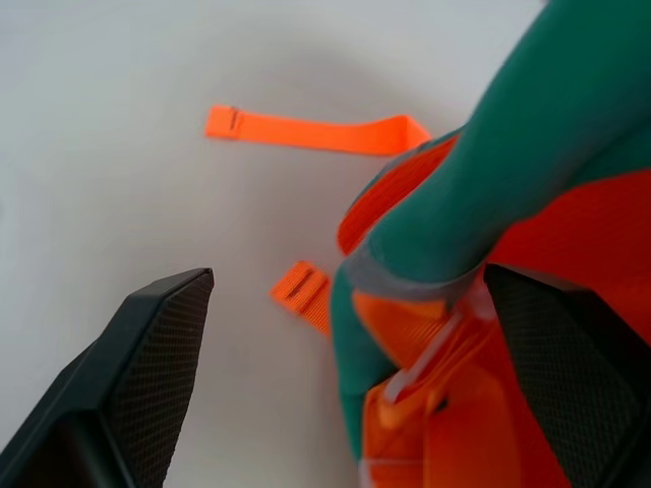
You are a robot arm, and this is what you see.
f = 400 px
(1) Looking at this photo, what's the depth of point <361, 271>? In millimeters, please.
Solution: 104mm from the camera.
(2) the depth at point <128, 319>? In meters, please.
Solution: Estimated at 0.067m.
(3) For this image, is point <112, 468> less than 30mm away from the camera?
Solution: no
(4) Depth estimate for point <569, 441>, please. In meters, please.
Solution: 0.069m or so.
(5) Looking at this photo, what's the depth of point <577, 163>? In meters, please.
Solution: Estimated at 0.065m.
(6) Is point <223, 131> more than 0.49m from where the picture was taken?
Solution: no
